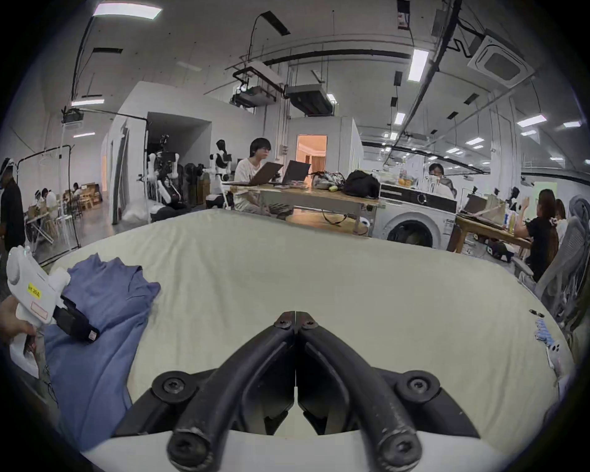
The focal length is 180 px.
depth reading for the point at (257, 271): 45.2 centimetres
nearer item, the point at (217, 128) vs the point at (279, 128): the point at (217, 128)
the point at (283, 338) camera range: 8.2 centimetres
the point at (317, 278) camera depth: 44.6 centimetres
the point at (300, 189) depth value: 115.3 centimetres
the point at (217, 128) / the point at (279, 128) distance: 221.3 centimetres
spatial distance the point at (300, 189) to the point at (283, 338): 113.3 centimetres
depth of the point at (164, 220): 79.0 centimetres
